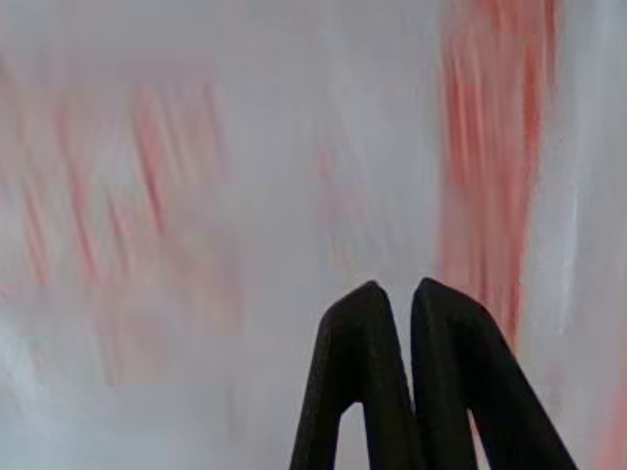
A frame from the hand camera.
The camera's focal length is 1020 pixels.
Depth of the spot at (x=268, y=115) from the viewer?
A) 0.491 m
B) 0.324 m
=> B
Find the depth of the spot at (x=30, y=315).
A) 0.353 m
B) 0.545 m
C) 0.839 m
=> A
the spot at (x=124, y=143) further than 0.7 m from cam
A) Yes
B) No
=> B
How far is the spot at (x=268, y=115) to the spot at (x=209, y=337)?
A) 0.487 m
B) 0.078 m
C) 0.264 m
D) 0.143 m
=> B
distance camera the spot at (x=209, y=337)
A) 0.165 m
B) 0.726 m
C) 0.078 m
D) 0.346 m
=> D
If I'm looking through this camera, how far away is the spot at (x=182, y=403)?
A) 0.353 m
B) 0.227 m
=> A
